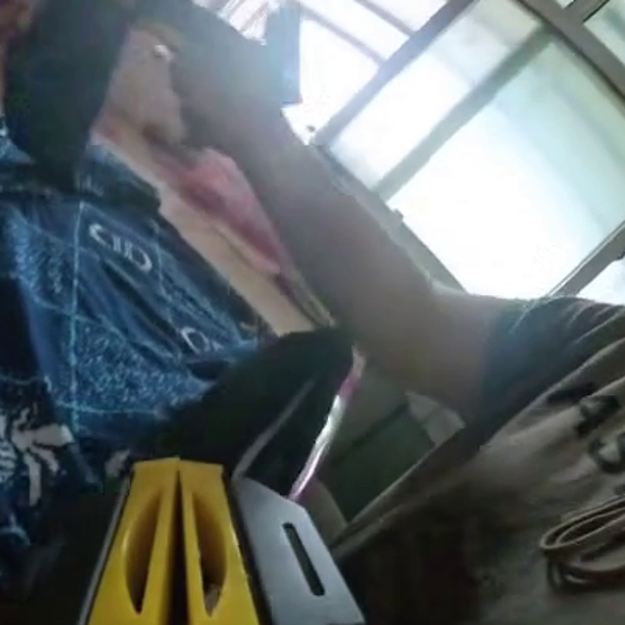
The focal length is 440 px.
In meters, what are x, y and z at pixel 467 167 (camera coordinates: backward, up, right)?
(-1.637, 0.548, 0.580)

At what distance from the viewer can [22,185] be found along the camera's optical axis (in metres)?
0.397

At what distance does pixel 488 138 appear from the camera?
1615mm

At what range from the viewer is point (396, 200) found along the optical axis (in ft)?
5.527

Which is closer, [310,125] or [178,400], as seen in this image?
[178,400]

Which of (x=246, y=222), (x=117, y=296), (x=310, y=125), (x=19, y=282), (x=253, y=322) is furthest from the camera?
(x=310, y=125)

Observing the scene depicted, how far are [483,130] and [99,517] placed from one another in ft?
6.024

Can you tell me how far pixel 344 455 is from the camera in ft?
4.733

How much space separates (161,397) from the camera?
13.07 inches

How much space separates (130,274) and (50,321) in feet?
0.539

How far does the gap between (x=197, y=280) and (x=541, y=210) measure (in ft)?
4.814

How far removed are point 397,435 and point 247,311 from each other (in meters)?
0.944

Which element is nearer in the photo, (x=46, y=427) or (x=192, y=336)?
(x=46, y=427)

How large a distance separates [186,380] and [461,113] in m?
1.630

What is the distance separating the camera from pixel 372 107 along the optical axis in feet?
5.463

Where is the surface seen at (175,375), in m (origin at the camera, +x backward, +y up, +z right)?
(-0.377, -0.053, -0.120)

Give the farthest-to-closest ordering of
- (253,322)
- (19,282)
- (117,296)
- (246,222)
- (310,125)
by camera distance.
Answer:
(310,125)
(246,222)
(253,322)
(117,296)
(19,282)

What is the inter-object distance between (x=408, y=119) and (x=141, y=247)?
141.4cm

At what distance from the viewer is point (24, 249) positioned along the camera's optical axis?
1.118 ft

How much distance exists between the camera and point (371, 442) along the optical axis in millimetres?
1431

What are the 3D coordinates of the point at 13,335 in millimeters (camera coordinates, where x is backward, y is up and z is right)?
(-251, -4, -195)

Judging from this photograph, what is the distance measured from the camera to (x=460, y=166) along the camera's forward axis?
64.64 inches

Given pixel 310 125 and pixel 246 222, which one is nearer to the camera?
pixel 246 222
